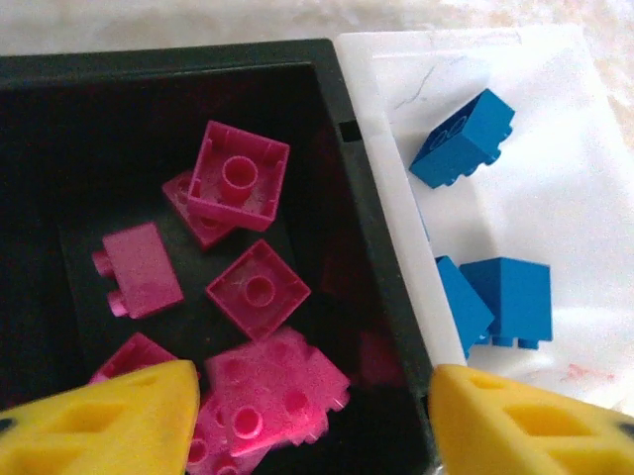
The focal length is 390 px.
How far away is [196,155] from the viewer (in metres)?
0.170

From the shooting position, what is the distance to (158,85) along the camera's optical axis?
0.116 metres

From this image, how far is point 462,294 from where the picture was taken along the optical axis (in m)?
0.178

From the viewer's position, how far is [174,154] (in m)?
0.163

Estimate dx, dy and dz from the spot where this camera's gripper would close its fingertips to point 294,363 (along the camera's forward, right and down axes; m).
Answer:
(0.058, -0.007, 0.014)

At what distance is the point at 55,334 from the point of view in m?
0.132

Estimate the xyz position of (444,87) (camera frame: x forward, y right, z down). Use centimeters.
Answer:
(17.1, 5.9, -6.8)

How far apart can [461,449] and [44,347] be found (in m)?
0.121

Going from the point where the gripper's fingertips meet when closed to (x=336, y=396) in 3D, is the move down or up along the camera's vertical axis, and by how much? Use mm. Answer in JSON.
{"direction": "down", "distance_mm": 27}

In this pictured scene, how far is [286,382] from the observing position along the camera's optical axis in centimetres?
15.0

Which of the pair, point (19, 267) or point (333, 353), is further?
point (333, 353)

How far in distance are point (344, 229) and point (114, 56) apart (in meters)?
0.086

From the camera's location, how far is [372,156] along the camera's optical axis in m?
0.126

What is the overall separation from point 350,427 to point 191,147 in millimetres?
134

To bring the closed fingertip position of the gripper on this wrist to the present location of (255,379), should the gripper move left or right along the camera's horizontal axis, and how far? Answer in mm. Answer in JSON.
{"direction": "left", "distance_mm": 22}

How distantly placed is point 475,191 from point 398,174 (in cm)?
12.4

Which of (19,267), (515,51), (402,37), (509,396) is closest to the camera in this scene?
(509,396)

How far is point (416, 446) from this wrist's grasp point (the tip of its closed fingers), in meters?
0.054

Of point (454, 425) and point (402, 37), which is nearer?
point (454, 425)

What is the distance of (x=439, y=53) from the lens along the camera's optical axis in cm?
14.4

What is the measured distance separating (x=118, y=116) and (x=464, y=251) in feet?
0.603

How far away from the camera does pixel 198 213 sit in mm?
144

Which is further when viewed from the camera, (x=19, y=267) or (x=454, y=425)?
(x=19, y=267)

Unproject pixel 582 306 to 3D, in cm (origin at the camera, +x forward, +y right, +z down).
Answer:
(18.6, 13.1, 3.2)

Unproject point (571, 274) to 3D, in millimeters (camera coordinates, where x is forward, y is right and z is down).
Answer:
(188, 127, 17)

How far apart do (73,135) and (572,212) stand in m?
0.209

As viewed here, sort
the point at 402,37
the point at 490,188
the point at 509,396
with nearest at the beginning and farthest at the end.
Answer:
1. the point at 509,396
2. the point at 402,37
3. the point at 490,188
